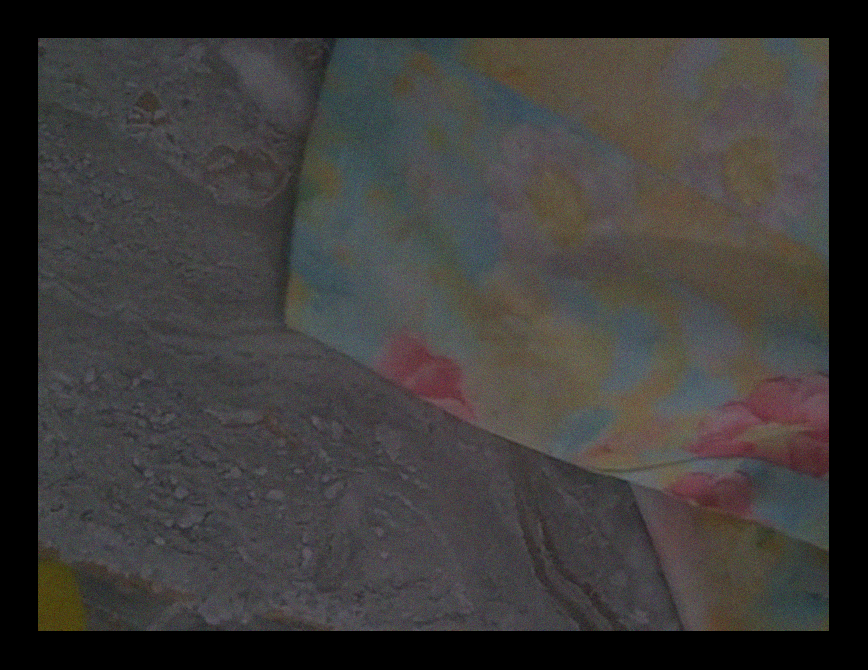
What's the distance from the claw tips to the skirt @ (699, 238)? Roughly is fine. 0.19 meters away.
